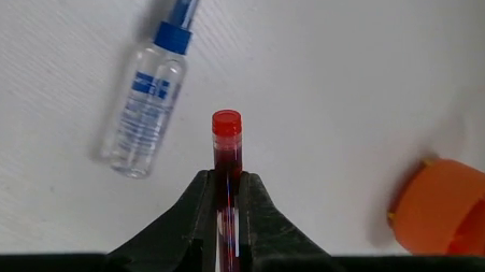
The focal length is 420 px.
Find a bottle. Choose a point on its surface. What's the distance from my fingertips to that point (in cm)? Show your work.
Where the fingertips would meet: at (231, 179), depth ≈ 14.9 cm
Bottle: at (157, 68), depth ≈ 27.5 cm
Ahead = object depth - fingertip depth = 27.5 - 14.9 = 12.6 cm
Right of the fingertips ≈ -5.3 cm
Down from the fingertips ≈ -5.9 cm
Total distance = sqrt(ahead^2 + right^2 + down^2) = sqrt(12.6^2 + (-5.3)^2 + (-5.9)^2) = 14.9 cm
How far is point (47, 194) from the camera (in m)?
0.287
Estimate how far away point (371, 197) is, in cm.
54.7
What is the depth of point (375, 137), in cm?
49.5
